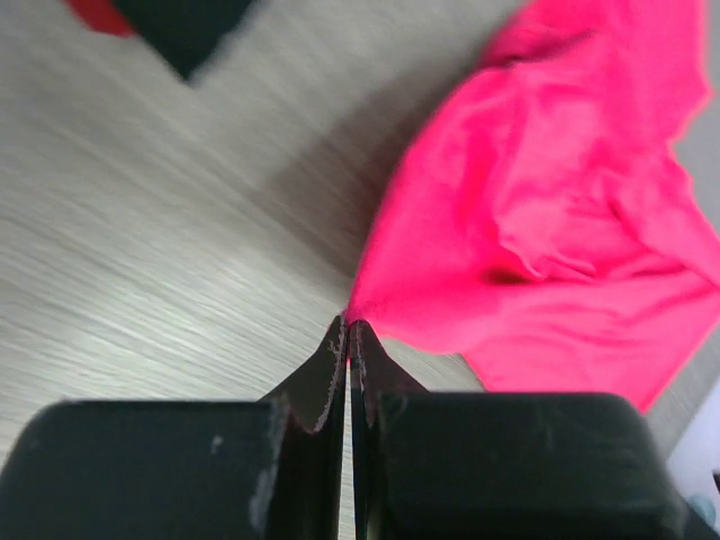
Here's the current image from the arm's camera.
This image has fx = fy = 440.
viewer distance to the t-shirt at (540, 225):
0.32 m
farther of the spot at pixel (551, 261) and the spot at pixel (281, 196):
The spot at pixel (551, 261)
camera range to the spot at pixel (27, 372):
0.20 m
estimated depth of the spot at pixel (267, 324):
0.25 m
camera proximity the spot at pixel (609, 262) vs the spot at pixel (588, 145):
The spot at pixel (588, 145)
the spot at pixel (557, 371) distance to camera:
0.43 m
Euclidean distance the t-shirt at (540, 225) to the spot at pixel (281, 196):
0.20 m
